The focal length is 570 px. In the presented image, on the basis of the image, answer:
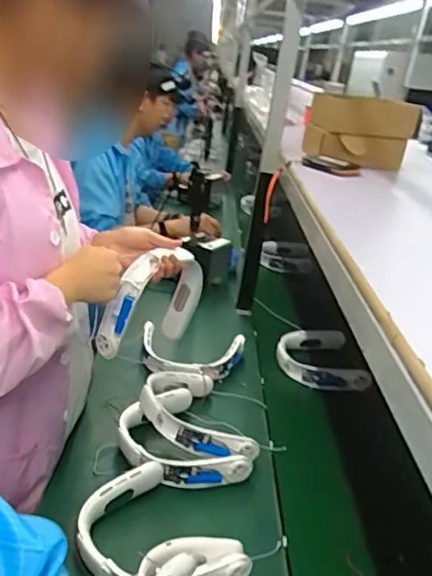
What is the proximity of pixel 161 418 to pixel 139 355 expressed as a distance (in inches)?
12.82

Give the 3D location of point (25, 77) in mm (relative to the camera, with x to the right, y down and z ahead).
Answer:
(-271, -296, 814)

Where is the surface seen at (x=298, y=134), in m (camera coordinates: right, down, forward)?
(0.283, -0.534, 2.103)

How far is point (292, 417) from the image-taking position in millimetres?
1271

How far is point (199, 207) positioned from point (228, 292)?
3.846ft

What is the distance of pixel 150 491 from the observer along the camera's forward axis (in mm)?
922

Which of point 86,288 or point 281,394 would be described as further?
point 281,394

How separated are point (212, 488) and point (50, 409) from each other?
1.037ft

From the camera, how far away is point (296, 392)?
1.350 m

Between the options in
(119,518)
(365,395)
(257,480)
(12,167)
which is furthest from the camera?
(365,395)

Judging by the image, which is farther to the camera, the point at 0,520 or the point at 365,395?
the point at 365,395

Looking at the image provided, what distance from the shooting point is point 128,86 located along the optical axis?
83.4 cm

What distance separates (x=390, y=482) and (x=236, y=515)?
0.301 meters

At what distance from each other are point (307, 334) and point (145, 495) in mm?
728

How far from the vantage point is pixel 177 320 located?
1.097 meters

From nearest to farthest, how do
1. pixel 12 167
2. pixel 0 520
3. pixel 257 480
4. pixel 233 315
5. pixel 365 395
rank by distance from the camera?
pixel 0 520 → pixel 12 167 → pixel 257 480 → pixel 365 395 → pixel 233 315

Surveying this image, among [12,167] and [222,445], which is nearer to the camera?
[12,167]

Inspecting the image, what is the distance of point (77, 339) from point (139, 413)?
239 millimetres

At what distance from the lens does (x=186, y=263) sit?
3.309ft

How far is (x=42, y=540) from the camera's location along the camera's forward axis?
375 mm

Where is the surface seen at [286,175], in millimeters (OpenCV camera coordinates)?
(164, -264, 1412)

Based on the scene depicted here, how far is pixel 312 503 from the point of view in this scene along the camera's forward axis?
97.3 cm

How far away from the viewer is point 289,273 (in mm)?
2067
